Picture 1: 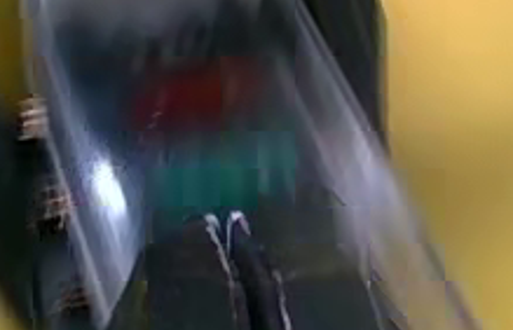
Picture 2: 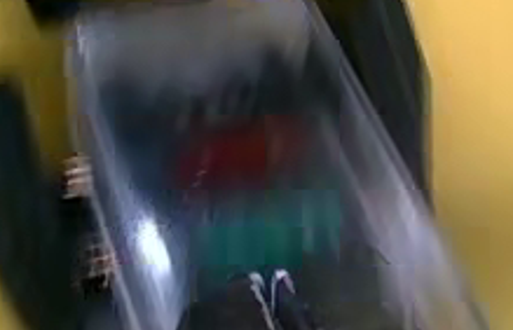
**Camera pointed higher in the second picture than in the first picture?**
yes

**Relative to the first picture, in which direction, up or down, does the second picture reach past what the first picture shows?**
up

